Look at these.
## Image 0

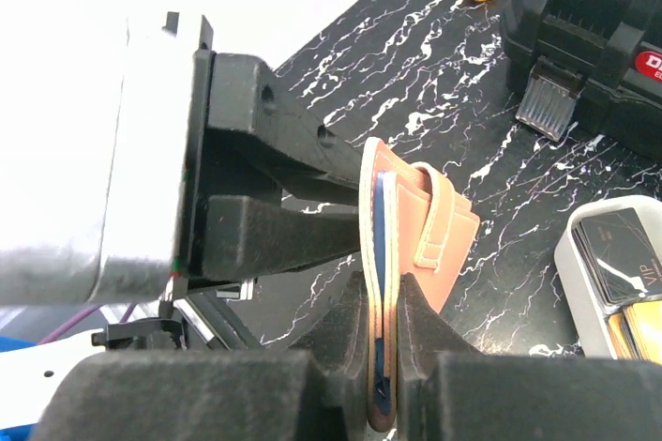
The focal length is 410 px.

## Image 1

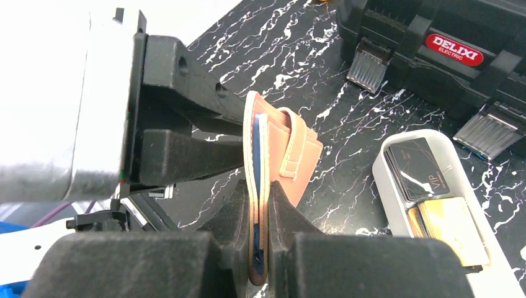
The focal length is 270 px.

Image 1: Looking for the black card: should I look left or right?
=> right
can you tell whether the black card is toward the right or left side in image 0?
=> right
